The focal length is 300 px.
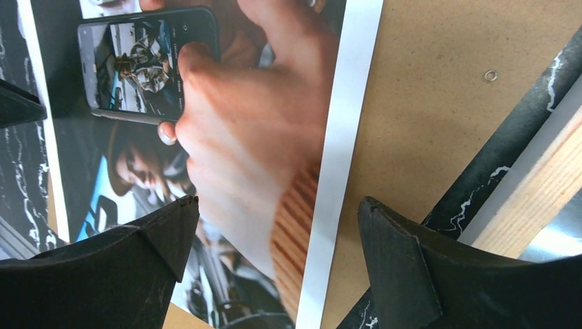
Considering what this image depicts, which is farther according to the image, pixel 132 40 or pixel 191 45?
pixel 132 40

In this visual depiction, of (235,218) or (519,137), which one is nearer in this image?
(519,137)

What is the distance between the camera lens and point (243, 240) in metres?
0.199

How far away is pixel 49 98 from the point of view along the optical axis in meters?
0.266

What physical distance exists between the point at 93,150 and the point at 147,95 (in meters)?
0.093

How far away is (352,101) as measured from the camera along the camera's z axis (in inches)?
5.54

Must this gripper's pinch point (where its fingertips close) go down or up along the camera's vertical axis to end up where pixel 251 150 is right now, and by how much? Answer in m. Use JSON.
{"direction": "up", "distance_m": 0.028}

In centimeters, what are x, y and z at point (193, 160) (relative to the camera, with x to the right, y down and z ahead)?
(-6.6, -0.5, 20.1)

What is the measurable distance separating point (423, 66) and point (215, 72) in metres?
0.112

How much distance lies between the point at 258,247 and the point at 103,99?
0.547 feet

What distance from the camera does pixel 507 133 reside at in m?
0.117

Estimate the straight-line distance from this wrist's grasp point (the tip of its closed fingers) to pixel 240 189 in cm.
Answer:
4.6

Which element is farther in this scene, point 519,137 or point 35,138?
point 35,138

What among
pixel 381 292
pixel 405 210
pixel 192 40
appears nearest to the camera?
pixel 381 292

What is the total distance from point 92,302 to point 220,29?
14.4 centimetres

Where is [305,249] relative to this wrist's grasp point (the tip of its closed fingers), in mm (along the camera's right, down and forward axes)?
(16, 31, 27)

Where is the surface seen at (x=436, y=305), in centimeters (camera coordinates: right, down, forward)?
(3.5, 3.3, 7.1)

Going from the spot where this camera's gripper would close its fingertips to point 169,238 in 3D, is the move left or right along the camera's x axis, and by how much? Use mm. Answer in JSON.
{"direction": "left", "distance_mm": 39}

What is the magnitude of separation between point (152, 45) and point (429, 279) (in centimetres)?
20.1

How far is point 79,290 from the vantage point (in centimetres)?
6.5

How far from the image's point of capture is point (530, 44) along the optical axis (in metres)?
0.106

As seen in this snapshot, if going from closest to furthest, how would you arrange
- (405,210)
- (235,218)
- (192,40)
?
(405,210), (192,40), (235,218)

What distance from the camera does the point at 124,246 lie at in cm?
8.4

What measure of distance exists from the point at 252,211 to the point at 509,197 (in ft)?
0.438

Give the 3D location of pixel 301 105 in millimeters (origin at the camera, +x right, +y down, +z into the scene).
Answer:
(5, -32, 154)

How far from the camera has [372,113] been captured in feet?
0.455

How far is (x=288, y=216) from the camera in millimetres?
176
